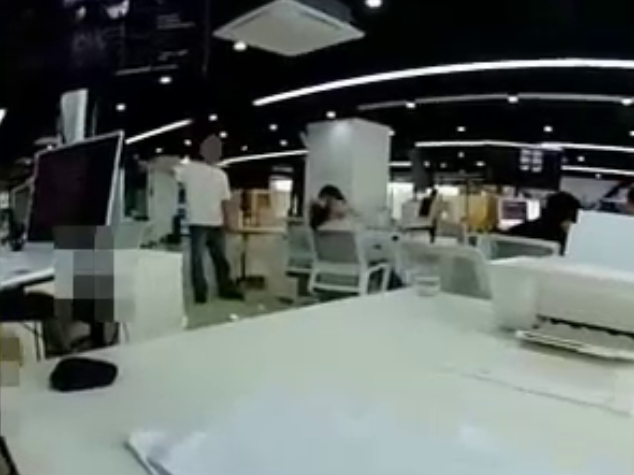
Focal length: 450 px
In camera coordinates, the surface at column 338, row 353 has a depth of 706 mm.
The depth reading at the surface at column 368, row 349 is 729 mm.
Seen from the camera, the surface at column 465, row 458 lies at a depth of 371 mm.
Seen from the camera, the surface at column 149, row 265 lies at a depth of 2166 mm.
